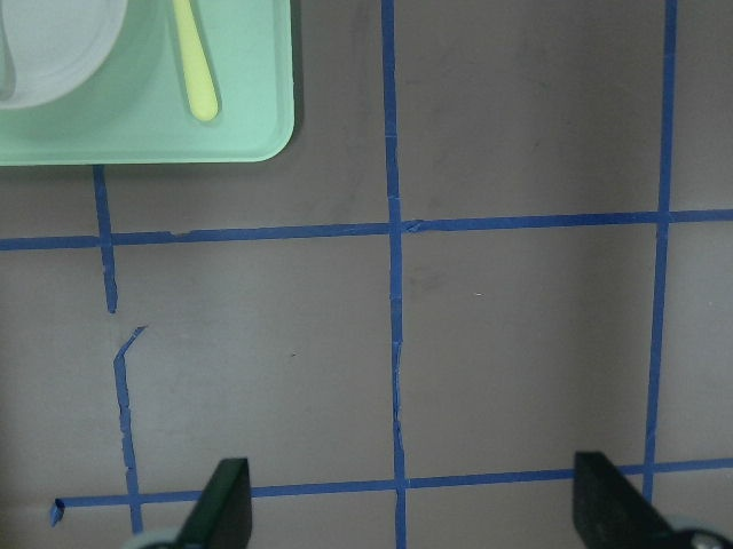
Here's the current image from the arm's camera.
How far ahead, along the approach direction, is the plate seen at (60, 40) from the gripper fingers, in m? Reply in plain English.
The gripper's remaining advance to be level with the plate seen at (60, 40) is 0.275 m.

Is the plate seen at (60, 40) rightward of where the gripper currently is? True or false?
false

